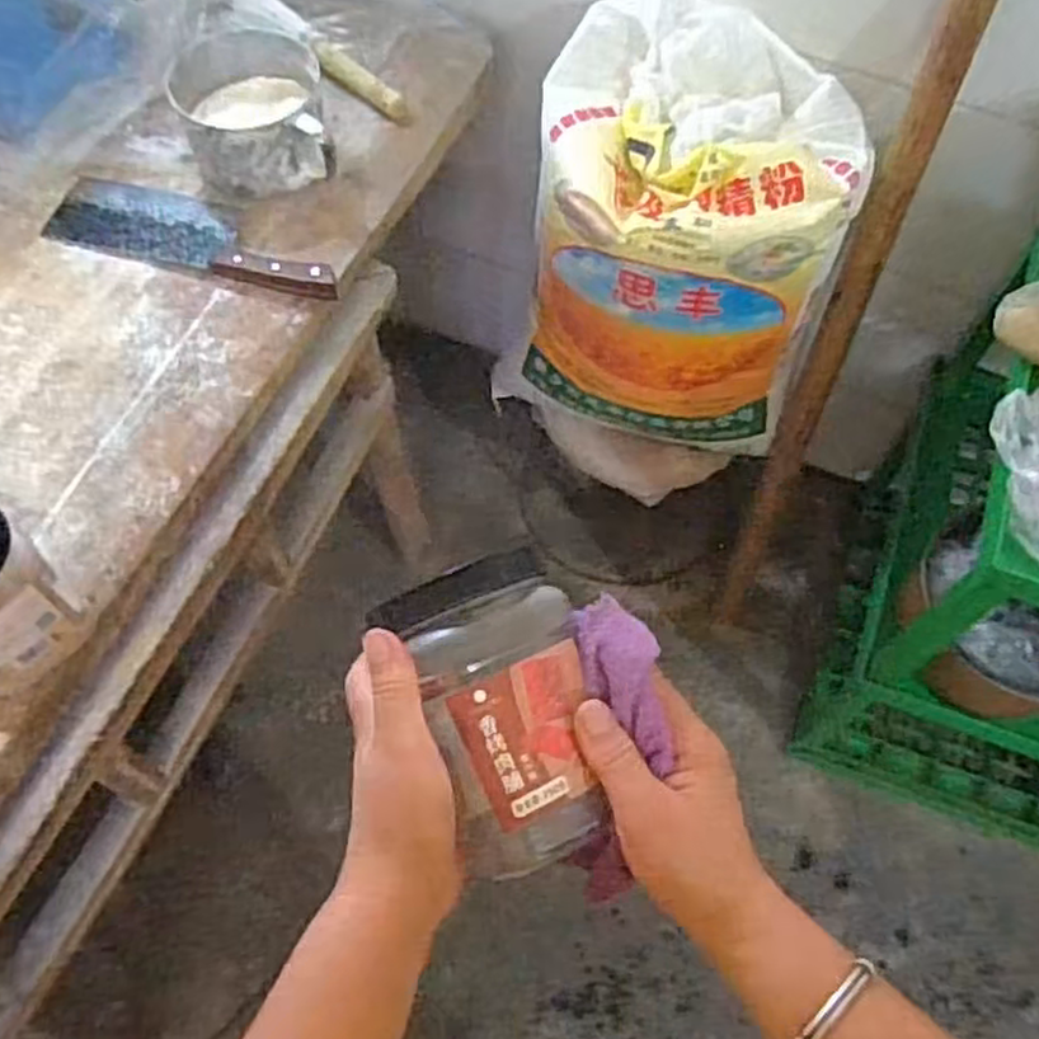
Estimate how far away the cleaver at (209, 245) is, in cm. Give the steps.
Edges: (49, 219), (337, 277)
True size ≈ 29.0 cm
Apparent size = √((337 − 49)² + (277 − 219)²) = 294 px
Focal length ≈ 930 px
Distance from the camera = focal length × true size ÷ apparent size = 930 × 29.0 ÷ 294 = 91.7 cm
